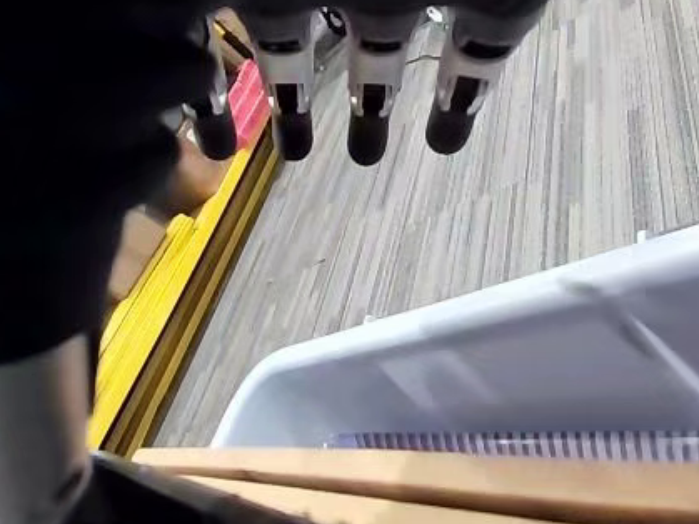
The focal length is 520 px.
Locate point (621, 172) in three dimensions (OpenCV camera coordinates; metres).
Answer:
(0.432, -0.145, 0.889)

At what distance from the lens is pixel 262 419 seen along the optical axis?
29.8 cm

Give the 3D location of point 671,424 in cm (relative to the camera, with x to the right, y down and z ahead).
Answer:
(13.1, 6.6, 23.3)

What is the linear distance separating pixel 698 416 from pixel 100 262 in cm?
24.0

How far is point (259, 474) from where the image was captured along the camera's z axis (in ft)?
0.64

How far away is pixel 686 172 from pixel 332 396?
72.6 cm

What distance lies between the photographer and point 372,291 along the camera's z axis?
1.23 metres

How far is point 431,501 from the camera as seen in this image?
13.6cm

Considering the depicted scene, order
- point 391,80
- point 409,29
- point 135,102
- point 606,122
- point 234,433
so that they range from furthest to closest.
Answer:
point 606,122 > point 234,433 > point 391,80 > point 409,29 > point 135,102

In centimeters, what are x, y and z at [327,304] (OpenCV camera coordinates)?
(-5.7, 10.7, 134.6)

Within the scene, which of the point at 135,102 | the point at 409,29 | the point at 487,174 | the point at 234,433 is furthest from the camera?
the point at 487,174

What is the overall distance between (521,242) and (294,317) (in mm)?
683

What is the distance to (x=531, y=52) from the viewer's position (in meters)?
1.25

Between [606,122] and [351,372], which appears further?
[606,122]

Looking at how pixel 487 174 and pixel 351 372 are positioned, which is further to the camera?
pixel 487 174

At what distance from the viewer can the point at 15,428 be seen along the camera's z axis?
6.4cm

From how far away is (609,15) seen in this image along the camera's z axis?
1116 mm

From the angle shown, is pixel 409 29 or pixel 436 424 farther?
pixel 436 424

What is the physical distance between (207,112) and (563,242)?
2.657ft

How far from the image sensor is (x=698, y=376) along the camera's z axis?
0.711 ft

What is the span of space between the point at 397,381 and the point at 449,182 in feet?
3.24

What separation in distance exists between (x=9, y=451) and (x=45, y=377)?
11 millimetres

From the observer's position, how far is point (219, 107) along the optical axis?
0.651ft
